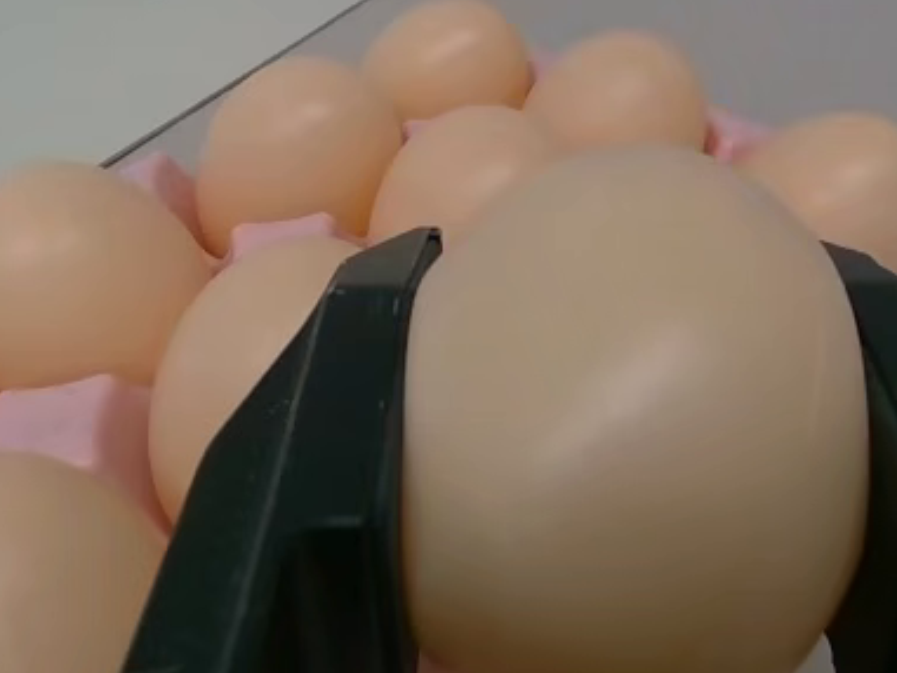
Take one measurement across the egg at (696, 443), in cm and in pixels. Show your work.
Real span ≈ 3.3 cm
Edge pixels: (406, 443), (867, 443)
Apparent span = 867 - 406 = 461 px
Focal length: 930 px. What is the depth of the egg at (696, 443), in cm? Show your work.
Depth = focal length · real span / apparent span = 930 · 3.3 / 461 = 6.7 cm
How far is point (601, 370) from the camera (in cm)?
6.3
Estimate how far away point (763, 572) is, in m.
0.06
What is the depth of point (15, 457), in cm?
10.5
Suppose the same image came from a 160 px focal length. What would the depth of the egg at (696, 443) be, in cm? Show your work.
Depth = focal length · real span / apparent span = 160 · 3.3 / 461 = 1.1 cm
